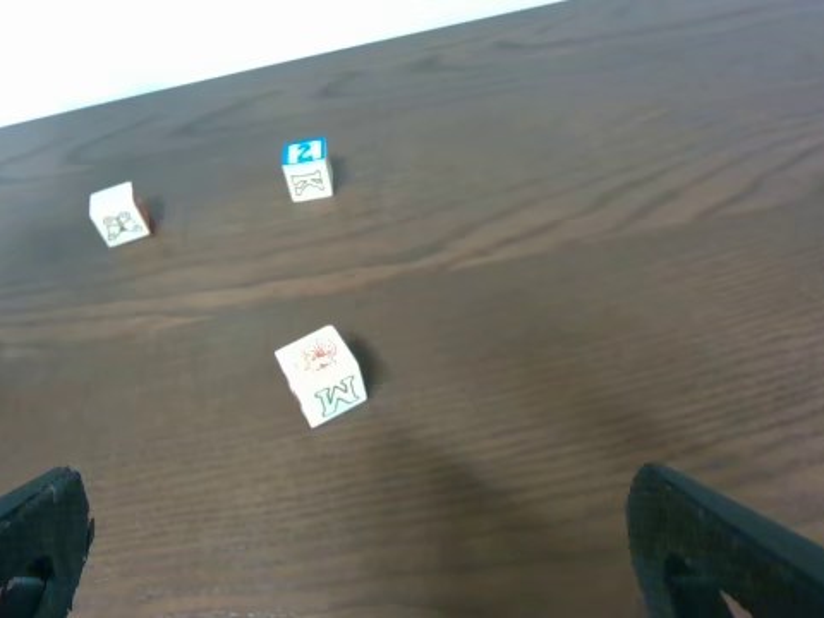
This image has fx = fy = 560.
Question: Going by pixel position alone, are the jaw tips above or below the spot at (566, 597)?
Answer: Above.

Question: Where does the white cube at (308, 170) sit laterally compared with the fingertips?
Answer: 1.2 inches left.

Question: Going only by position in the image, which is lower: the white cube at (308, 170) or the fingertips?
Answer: The fingertips.

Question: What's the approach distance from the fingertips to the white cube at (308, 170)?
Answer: About 12.0 inches.

